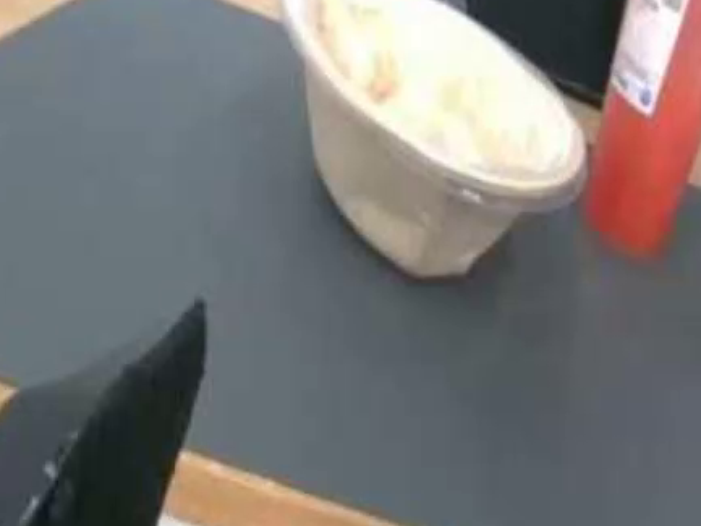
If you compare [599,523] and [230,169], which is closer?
[599,523]

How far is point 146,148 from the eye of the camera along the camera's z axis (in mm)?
425

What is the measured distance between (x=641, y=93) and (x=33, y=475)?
0.422 meters

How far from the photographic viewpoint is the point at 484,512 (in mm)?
286

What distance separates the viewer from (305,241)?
0.395 m

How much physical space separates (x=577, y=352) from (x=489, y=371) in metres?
0.057

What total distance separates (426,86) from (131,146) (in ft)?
0.546

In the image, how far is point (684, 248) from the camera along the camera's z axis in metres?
0.500

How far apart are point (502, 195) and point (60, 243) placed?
0.611 ft

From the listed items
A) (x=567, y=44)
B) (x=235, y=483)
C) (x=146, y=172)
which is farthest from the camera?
(x=567, y=44)

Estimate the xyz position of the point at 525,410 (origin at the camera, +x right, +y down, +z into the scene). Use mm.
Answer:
(77, 48, 337)

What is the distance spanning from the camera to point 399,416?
12.37 inches

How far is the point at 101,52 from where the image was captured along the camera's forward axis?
0.492 metres

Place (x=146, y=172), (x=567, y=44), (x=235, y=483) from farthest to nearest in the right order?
(x=567, y=44)
(x=146, y=172)
(x=235, y=483)

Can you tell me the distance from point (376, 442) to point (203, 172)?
0.555 feet

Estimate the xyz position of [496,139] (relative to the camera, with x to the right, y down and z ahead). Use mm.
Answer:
(82, -51, 440)

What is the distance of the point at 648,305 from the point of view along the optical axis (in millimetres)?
433

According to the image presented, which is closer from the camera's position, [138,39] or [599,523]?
[599,523]

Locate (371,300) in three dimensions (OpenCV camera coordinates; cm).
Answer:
(1.0, 1.3, 37.1)

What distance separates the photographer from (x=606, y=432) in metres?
0.339

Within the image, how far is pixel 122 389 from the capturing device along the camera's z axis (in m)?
0.108

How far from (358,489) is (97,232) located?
0.153 m

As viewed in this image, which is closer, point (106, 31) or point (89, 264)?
point (89, 264)
